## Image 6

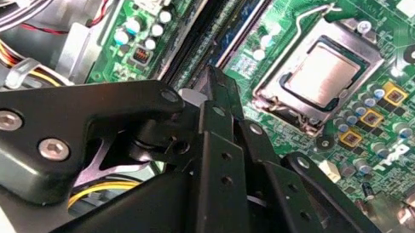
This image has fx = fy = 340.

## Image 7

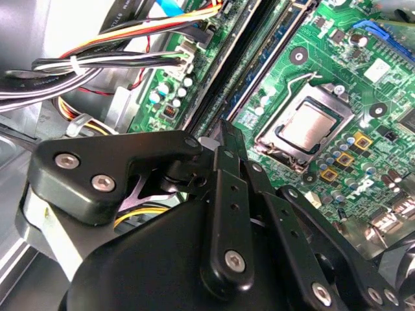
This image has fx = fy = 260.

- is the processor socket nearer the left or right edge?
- Right.
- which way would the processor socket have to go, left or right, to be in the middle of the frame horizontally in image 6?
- Left.
